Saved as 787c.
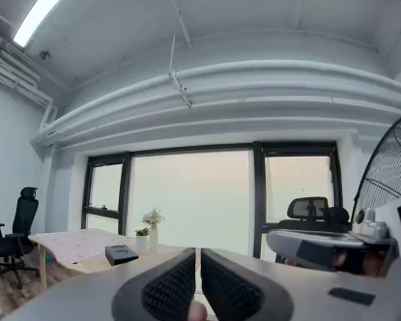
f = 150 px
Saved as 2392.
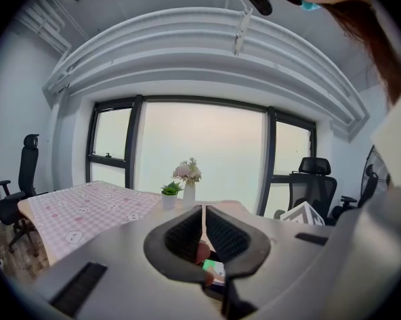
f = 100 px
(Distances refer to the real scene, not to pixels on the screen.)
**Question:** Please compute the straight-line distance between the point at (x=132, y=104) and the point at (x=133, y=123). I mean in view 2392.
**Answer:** I get 0.30 meters.

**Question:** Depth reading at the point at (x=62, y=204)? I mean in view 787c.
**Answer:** About 1.82 meters.

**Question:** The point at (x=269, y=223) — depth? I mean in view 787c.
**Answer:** Close to 1.31 meters.

